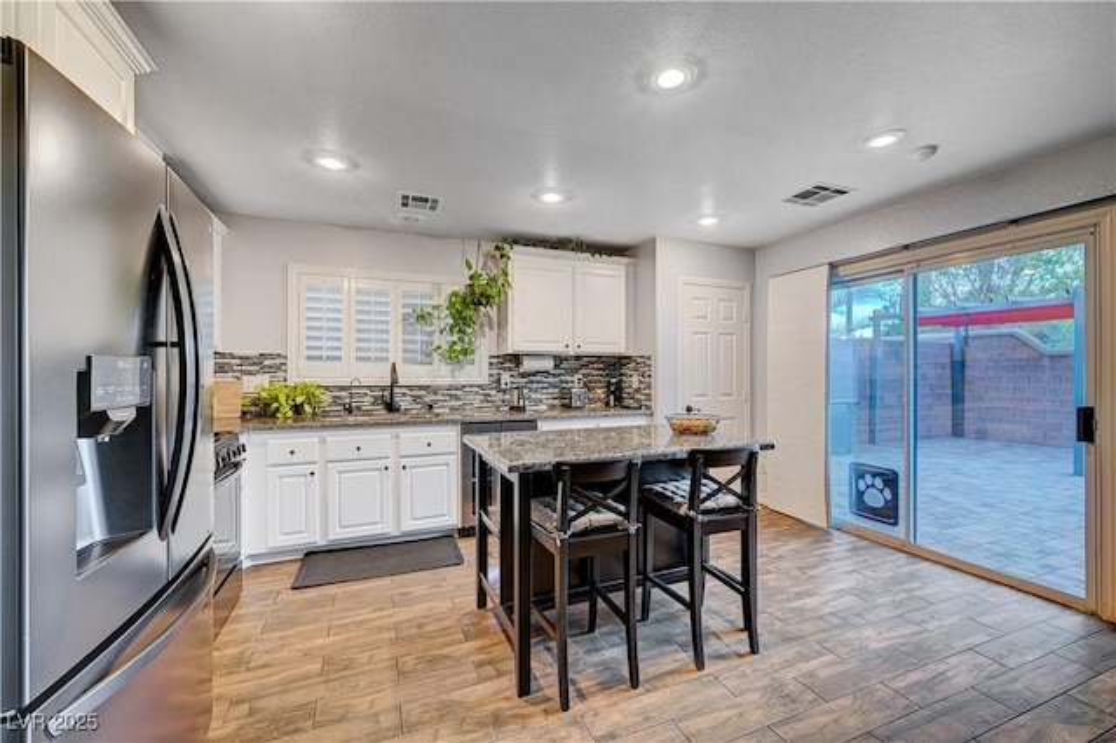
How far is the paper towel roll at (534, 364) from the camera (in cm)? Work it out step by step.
Opposite edges: (520, 364), (554, 364)
Physical size ~ 31.7 cm
Size in pixels = 554 - 520 = 34 px
Focal length ~ 490 px
Depth = focal length * physical size / size in pixels = 490 * 31.7 / 34 = 456.9 cm
